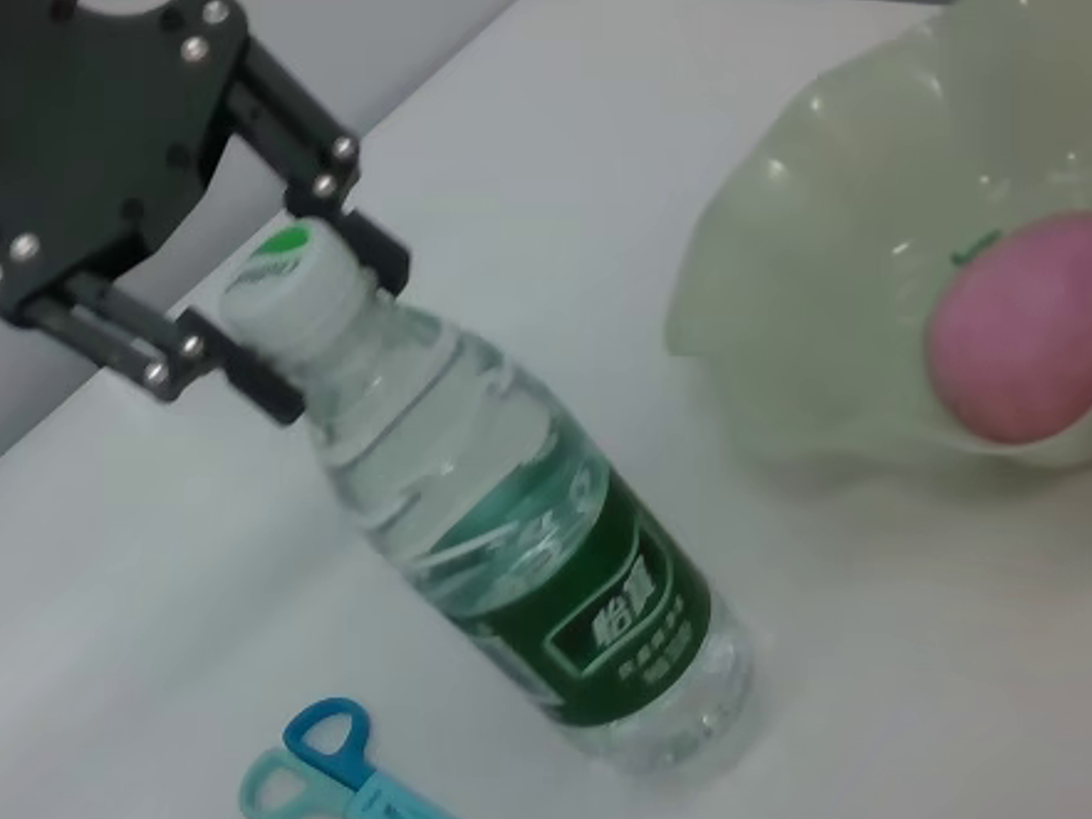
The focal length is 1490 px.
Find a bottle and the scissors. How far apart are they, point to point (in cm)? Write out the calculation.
Bottle: at (466, 476), depth ~ 34.4 cm
Scissors: at (347, 788), depth ~ 48.2 cm
Offset in the image plane ~ 10.3 cm
Depth offset = 48.2 - 34.4 = 13.8 cm
Distance = sqrt(offset in the image plane**2 + depth offset**2) = sqrt(10.3**2 + 13.8**2) = 17.2 cm
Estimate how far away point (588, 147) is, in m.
0.710
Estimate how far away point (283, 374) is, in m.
0.342
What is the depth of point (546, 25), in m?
0.838
